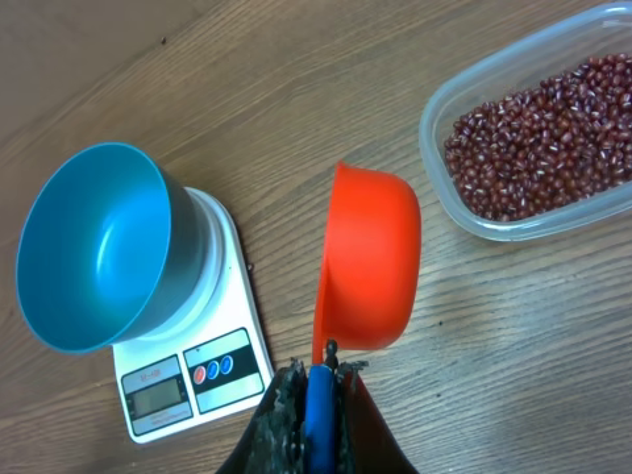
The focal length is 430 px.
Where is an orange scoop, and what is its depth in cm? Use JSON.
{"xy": [374, 241], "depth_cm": 11.8}
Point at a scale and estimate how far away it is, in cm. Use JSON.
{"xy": [192, 368], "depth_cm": 36.9}
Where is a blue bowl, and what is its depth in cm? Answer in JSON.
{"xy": [113, 245], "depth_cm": 40.7}
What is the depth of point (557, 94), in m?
0.286
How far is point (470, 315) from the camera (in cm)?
31.4
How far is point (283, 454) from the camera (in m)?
0.059
